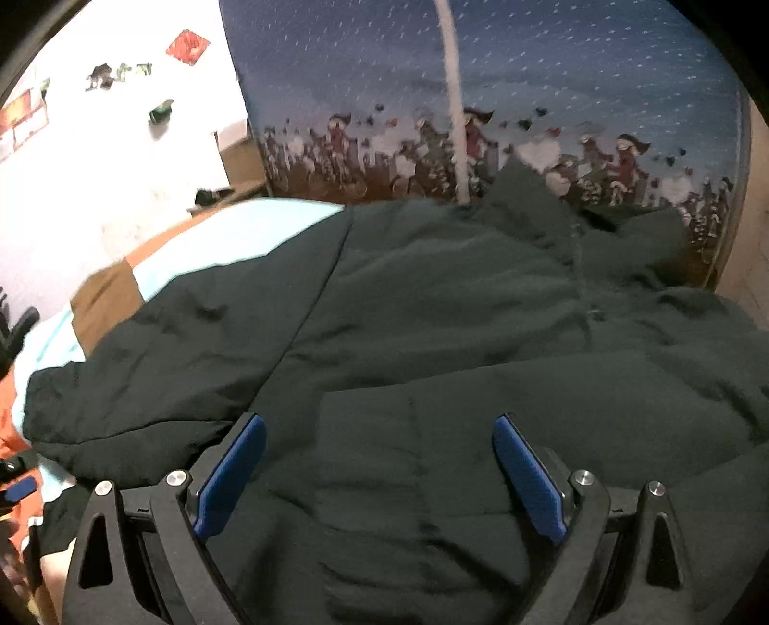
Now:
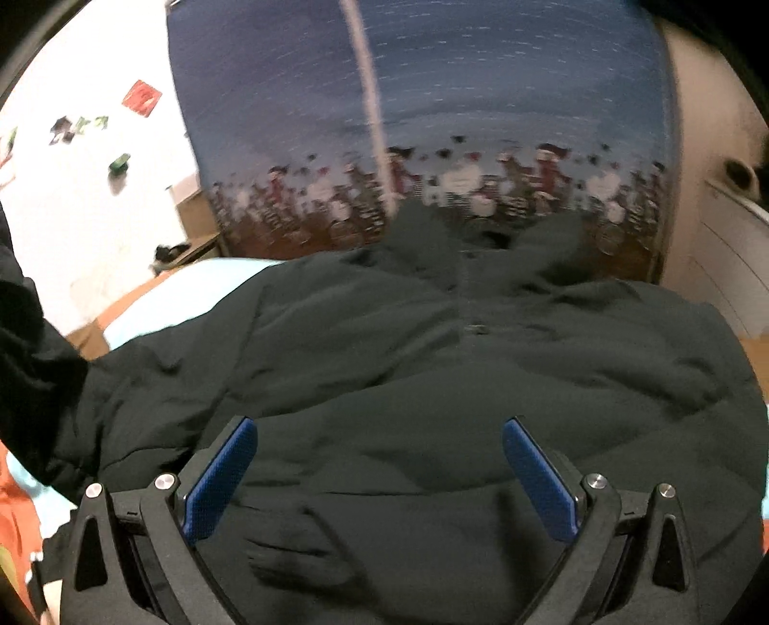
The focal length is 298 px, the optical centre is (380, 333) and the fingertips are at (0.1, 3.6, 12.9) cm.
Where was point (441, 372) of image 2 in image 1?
[568, 360]
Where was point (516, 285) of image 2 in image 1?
[626, 274]
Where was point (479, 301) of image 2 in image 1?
[593, 284]
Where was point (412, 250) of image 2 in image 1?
[524, 214]
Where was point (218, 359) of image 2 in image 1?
[281, 311]
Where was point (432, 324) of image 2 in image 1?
[553, 301]
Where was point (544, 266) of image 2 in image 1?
[650, 259]
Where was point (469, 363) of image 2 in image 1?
[596, 352]
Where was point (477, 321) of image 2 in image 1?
[595, 306]
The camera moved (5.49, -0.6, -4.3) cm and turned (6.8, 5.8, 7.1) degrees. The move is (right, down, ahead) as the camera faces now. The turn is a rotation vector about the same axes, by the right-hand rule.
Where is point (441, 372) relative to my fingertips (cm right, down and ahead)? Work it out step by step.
Same point in image 1: (568, 360)
Lens distortion: too large to triangulate
Depth ≈ 18.5 cm
Right of the camera = (x - centre x) · depth / focal length = (441 - 380) · 18.5 / 298 = 3.8 cm
Down from the camera = (y - centre y) · depth / focal length = (372 - 333) · 18.5 / 298 = 2.4 cm
From the fingertips = (right, down, depth) - fingertips = (3.8, 2.4, 18.5) - (0.1, 3.6, 12.9) = (3.7, -1.2, 5.6) cm
Would closing now pinch that exact spot? no
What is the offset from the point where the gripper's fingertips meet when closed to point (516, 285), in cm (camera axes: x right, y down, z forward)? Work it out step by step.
Same point in image 1: (626, 274)
Lens distortion: too large to triangulate
Depth ≈ 25.1 cm
Right of the camera ≈ 12.6 cm
Down from the camera ≈ -4.5 cm
From the fingertips = (right, down, depth) - fingertips = (12.6, -4.5, 25.1) - (0.1, 3.6, 12.9) = (12.5, -8.1, 12.2) cm
Would closing now pinch that exact spot? no
